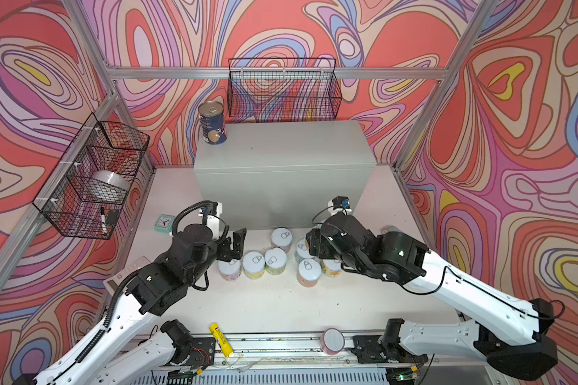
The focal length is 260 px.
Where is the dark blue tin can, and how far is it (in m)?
(211, 113), 0.734 m
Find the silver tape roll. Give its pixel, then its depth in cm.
(109, 185), 71.3 cm
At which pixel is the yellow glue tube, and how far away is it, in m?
(227, 350), 0.739 m
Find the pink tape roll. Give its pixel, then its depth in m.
(332, 340), 0.728 m
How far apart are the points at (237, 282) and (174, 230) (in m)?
0.473
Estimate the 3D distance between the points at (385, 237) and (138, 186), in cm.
105.4
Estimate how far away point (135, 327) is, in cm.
44.0
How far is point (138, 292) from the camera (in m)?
0.459
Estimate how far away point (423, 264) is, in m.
0.437
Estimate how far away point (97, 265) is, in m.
0.870
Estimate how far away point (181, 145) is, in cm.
118.4
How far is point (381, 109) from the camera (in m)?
1.060
